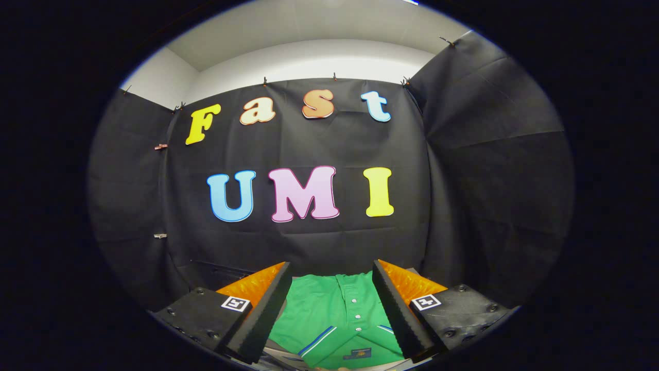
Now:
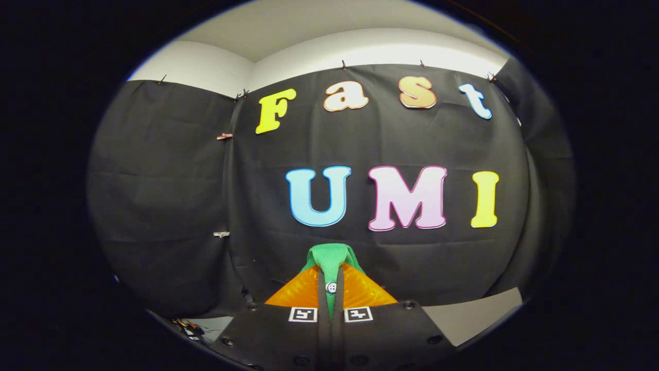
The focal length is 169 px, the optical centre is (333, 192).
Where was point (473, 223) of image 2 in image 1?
[369, 213]
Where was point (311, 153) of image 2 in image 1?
[226, 161]
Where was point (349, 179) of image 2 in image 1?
[254, 180]
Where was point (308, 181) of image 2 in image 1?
[224, 184]
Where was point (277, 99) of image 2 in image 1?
[205, 113]
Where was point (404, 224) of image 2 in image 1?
[302, 216]
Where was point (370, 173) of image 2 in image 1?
[270, 174]
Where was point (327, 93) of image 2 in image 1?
[245, 108]
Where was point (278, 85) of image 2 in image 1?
[209, 100]
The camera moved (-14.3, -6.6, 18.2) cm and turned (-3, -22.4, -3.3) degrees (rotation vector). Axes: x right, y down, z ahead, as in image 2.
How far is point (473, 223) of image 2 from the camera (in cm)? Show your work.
Same point in image 1: (369, 213)
Lens distortion: too large to triangulate
Estimated depth: about 57.3 cm
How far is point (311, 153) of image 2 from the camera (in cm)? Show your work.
Same point in image 1: (226, 161)
Lens distortion: too large to triangulate
Estimated depth: about 80.4 cm
